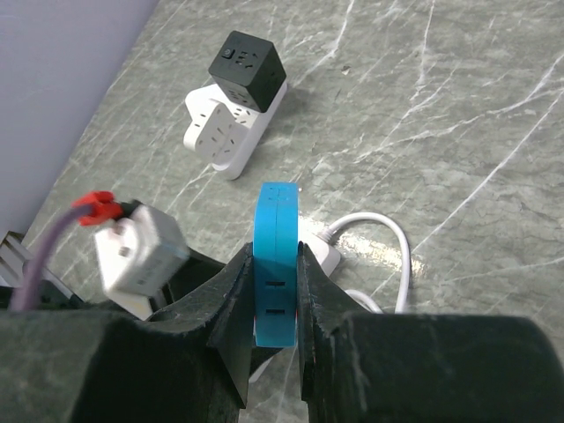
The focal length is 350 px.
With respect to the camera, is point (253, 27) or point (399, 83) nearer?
point (399, 83)

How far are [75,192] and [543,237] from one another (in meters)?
0.673

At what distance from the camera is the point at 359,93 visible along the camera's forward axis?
403 millimetres

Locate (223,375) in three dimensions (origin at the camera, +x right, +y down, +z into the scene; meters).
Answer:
(-0.015, 0.038, 0.078)

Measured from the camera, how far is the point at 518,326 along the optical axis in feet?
0.109

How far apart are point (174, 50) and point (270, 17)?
0.203 meters

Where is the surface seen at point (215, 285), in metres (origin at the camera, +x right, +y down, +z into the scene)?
(-0.020, 0.021, 0.097)

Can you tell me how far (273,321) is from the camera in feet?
0.469

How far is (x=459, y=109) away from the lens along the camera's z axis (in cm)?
34.1

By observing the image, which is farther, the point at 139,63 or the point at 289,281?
the point at 139,63

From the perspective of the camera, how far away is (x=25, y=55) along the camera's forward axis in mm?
611

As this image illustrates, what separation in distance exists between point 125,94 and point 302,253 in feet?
2.114

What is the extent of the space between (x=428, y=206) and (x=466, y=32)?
20.1cm

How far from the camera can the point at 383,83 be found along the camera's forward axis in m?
0.392

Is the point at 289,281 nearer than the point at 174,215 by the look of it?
Yes

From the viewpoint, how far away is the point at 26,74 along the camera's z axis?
0.620 metres

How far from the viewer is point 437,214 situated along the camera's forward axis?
316 millimetres

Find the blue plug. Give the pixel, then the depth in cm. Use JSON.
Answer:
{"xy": [276, 264], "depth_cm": 13.4}
